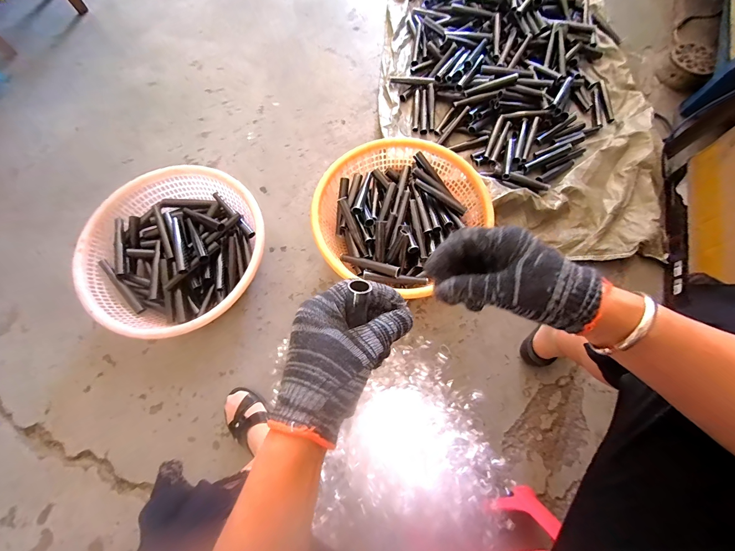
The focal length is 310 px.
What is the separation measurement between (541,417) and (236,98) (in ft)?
3.986

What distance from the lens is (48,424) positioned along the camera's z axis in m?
0.683

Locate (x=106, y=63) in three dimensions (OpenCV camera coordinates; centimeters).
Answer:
(-86.5, -70.3, 102.7)

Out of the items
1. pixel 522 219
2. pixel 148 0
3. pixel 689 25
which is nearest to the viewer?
pixel 522 219

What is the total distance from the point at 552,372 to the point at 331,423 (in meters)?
0.677

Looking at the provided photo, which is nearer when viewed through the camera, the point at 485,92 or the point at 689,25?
the point at 485,92

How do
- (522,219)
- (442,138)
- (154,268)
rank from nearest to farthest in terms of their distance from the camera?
(154,268) < (522,219) < (442,138)

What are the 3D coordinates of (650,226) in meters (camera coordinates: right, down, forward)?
(0.710, -0.123, 0.777)

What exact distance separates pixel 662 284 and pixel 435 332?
58.1 cm

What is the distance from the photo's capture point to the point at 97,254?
69.6 cm

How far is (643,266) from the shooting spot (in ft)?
2.539

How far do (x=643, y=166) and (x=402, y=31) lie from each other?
83.1 centimetres

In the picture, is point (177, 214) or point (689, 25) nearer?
point (177, 214)

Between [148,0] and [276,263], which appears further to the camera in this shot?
[148,0]

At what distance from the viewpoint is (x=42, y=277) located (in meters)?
0.750

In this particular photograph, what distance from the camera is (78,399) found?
2.285 ft

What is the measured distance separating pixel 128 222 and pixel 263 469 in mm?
787

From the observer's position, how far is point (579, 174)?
33.77 inches

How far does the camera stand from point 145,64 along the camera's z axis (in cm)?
101.4

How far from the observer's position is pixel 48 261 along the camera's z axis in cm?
75.5

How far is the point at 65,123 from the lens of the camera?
92.4 cm

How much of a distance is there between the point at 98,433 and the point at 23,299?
1.268 ft

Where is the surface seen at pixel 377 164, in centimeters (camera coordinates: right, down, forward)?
(2.7, -28.9, 81.0)
